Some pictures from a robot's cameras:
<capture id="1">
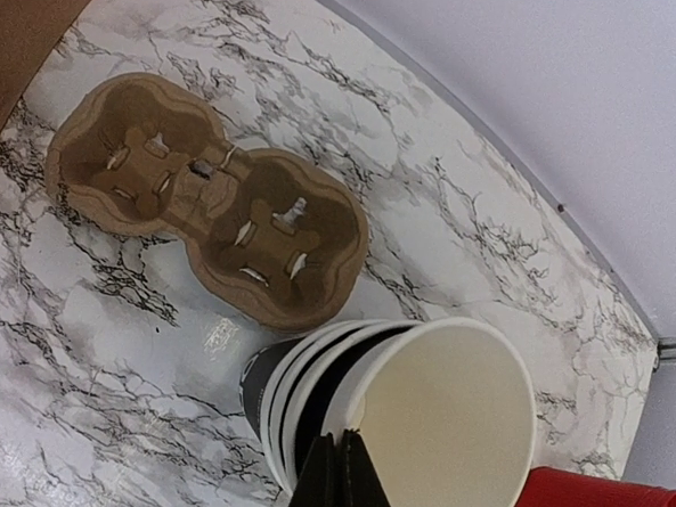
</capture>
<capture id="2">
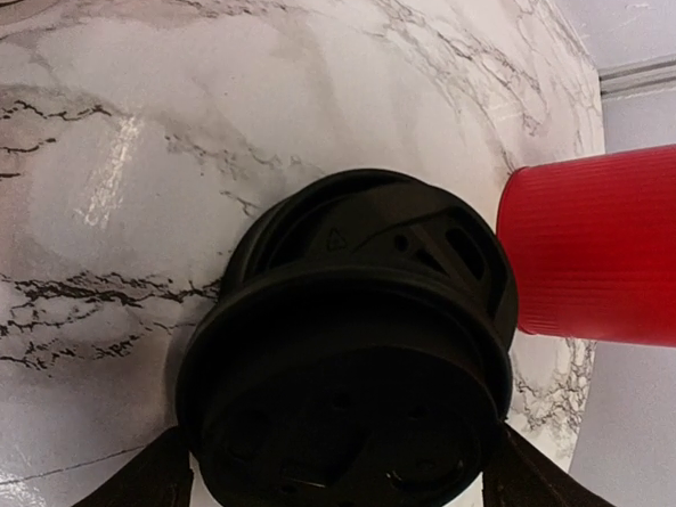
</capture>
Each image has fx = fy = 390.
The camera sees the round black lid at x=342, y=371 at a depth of 2.9 in.
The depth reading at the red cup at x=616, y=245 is 5.9 in.
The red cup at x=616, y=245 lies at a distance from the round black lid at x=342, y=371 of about 5.9 in.
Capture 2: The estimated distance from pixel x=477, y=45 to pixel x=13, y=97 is 8.9 in.
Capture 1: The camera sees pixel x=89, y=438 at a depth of 8.0 in.
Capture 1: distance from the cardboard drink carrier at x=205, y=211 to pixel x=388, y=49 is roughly 10.5 in
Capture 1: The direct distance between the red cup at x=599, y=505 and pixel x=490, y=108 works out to 15.8 in.
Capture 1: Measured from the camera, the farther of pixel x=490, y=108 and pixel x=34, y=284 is pixel x=490, y=108.
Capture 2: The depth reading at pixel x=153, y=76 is 3.9 in.
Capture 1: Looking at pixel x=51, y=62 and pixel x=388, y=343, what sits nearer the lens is pixel x=388, y=343.
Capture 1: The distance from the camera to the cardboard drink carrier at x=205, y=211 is 8.8 in.
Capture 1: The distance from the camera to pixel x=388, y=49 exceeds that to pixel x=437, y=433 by 8.5 in.
